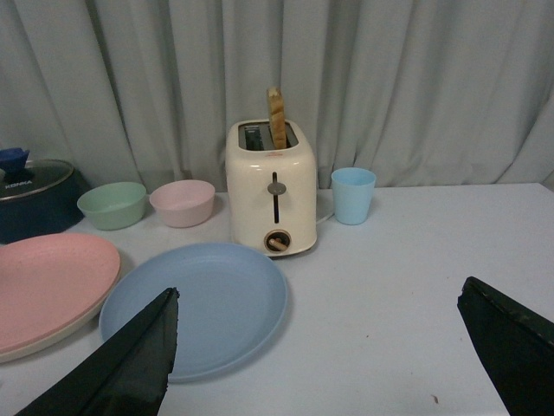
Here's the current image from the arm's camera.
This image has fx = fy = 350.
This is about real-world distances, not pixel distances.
d(the spot at [406, 204], the spot at [470, 293]) = 0.620 m
the spot at [89, 179] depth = 0.691 m
front-most of the spot at [406, 204], the spot at [235, 62] = the spot at [235, 62]
sensor-to-spot at [179, 91] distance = 0.615 m
distance camera to the spot at [470, 293] = 0.095 m
foreground pick, the spot at [22, 185] vs the spot at [90, 361] = the spot at [90, 361]
